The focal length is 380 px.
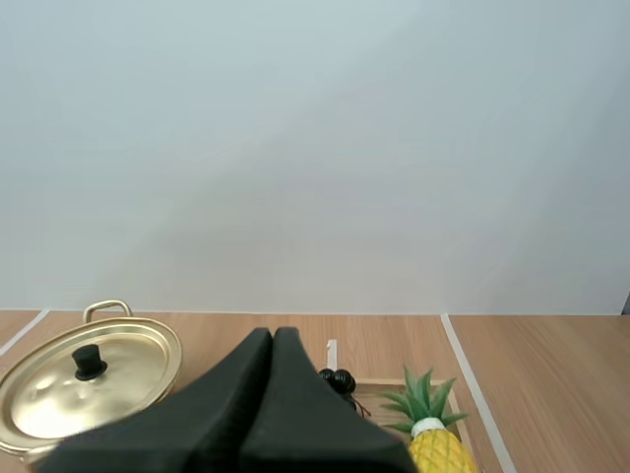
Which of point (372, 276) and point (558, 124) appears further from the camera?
point (372, 276)

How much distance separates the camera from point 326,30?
0.41 metres

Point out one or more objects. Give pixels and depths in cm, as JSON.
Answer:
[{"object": "pot", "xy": [84, 378], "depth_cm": 35.5}]

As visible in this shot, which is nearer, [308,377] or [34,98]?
[308,377]

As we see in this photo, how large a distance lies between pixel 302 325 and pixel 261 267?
0.336 ft

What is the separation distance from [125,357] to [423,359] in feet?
1.13

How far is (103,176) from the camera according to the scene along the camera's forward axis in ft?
1.62

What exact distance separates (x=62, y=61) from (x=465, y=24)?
448 mm

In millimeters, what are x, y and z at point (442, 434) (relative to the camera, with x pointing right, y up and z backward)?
(103, -160, -312)

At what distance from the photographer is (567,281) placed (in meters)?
0.53

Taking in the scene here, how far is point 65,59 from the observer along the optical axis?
0.43 metres

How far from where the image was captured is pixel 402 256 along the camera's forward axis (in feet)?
1.73

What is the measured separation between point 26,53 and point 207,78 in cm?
20.5

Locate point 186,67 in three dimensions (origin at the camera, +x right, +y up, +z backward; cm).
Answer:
(-14.8, 19.5, -42.8)

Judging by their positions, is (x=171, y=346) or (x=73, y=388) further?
(x=171, y=346)

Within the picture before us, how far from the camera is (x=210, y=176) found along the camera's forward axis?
48.7 cm

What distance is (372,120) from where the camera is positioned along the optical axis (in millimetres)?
447

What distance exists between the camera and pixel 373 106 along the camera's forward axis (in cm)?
44.0
